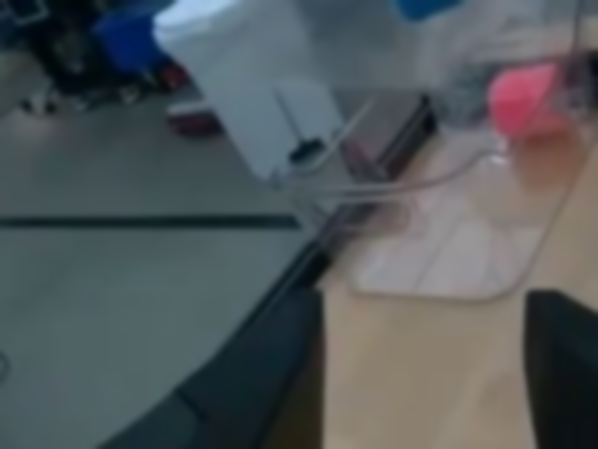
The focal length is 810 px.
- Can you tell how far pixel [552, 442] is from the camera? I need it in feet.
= 0.3
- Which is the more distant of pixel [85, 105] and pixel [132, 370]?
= pixel [85, 105]
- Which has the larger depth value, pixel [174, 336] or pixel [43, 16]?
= pixel [43, 16]
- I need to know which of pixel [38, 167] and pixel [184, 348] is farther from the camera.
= pixel [38, 167]
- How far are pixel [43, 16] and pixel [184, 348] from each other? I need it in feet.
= 8.0
